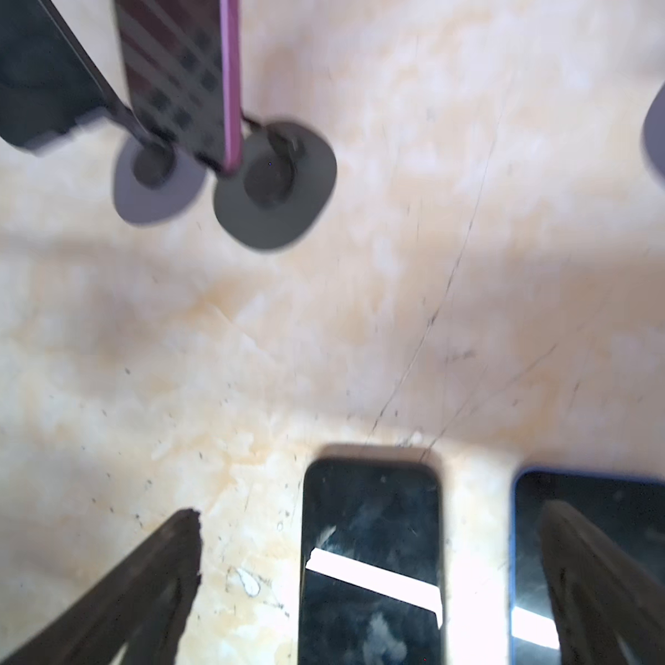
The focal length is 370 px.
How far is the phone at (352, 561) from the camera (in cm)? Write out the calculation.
Real size ≈ 7.0 cm
Endpoints: (301, 561), (440, 563)
Size in the image = √((440 - 301)² + (563 - 561)²) = 139 px
Depth = focal length × real size / size in the image = 370 × 7.0 / 139 = 18.6 cm
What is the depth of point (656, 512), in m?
0.154
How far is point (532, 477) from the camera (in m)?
0.169
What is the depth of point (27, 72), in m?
0.188
